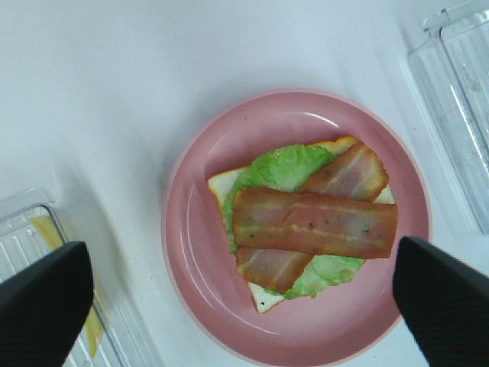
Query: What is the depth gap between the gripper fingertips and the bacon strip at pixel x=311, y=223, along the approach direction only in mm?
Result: 146 mm
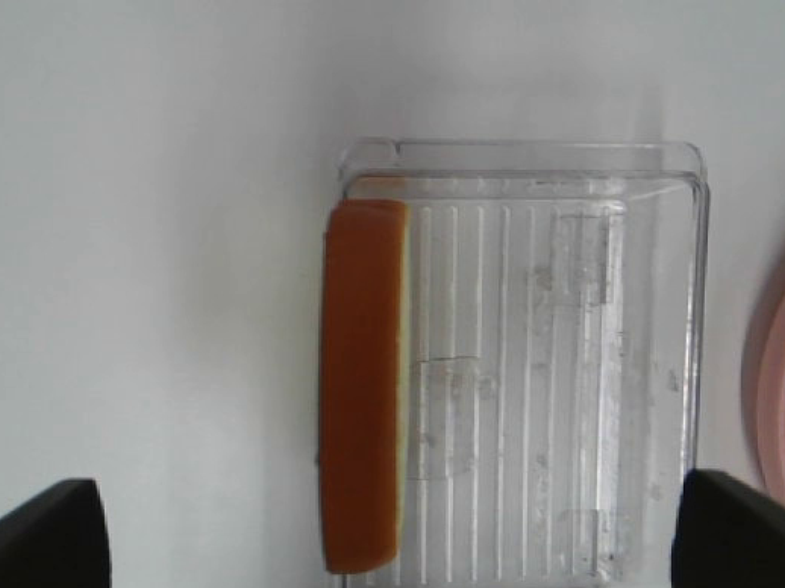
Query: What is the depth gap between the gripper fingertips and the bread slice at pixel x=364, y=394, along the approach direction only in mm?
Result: 54 mm
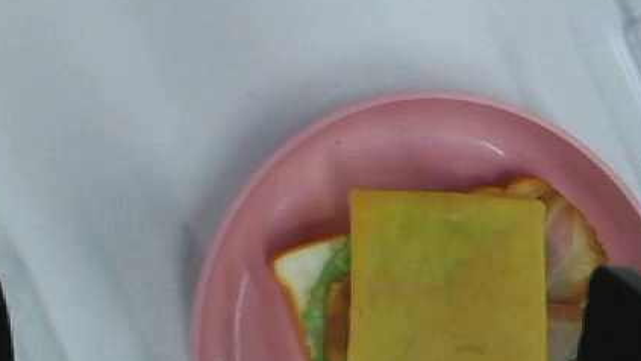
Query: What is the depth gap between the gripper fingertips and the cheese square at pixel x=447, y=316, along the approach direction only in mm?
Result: 148 mm
